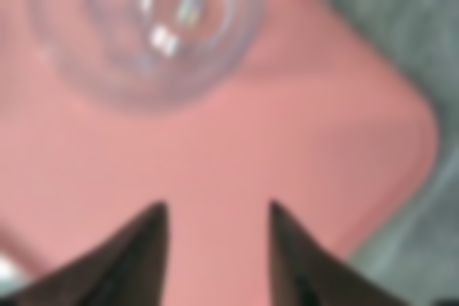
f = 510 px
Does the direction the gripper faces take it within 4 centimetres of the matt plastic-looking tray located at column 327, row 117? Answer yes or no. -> No
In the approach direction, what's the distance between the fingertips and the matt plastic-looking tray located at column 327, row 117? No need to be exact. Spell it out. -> Ten centimetres
